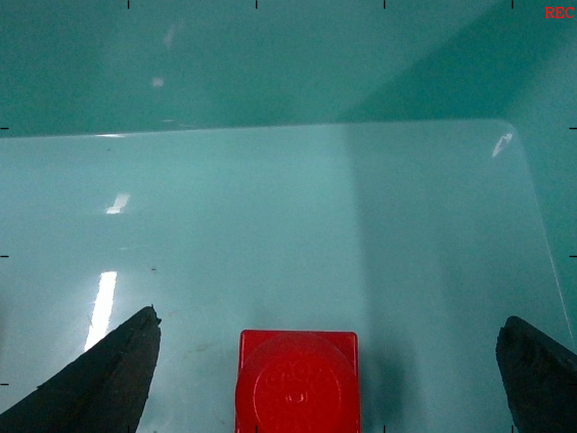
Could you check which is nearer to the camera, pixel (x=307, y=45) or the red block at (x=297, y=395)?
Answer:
the red block at (x=297, y=395)
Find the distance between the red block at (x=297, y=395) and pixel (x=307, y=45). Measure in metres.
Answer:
0.105 m
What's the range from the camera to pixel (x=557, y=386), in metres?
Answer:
0.079 m
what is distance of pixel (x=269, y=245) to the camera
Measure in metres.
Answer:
0.154 m
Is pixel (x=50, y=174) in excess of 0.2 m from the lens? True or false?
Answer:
false
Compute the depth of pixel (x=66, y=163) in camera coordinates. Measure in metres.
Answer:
0.168 m
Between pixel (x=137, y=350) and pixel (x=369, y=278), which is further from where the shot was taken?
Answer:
pixel (x=369, y=278)
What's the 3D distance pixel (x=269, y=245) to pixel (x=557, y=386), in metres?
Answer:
0.099 m
